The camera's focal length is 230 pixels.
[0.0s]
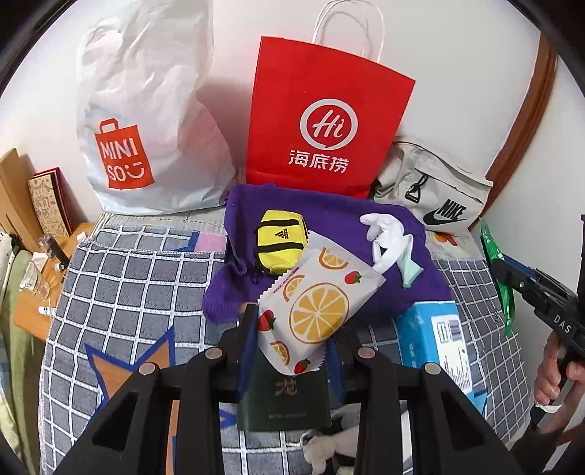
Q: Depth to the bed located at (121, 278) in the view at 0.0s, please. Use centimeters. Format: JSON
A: {"answer_cm": 24.2}
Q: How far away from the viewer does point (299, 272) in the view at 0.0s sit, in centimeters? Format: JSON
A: {"answer_cm": 10.7}
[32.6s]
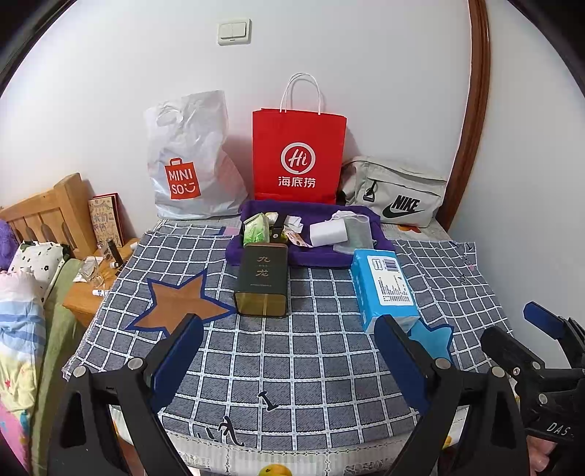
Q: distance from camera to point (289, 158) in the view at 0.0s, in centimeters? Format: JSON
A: {"answer_cm": 32.9}
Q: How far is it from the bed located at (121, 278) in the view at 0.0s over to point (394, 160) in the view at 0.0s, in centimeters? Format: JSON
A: {"answer_cm": 50.0}
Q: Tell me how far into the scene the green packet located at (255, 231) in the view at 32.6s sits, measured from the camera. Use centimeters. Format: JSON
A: {"answer_cm": 44.7}
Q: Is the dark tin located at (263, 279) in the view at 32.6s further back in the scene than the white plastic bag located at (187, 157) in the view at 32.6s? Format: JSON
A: {"answer": false}
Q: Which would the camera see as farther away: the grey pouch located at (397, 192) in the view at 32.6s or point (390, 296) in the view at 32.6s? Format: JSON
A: {"answer": "grey pouch located at (397, 192) in the view at 32.6s"}
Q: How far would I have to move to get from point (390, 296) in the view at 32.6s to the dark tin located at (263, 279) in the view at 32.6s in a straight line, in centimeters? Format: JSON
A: {"answer_cm": 20.4}
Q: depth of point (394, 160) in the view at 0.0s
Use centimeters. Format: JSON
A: {"answer_cm": 37.4}
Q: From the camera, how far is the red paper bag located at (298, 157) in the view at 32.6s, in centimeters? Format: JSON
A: {"answer_cm": 52.1}
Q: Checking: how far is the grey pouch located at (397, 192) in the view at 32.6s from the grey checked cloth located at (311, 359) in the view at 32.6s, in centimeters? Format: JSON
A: {"answer_cm": 49.3}
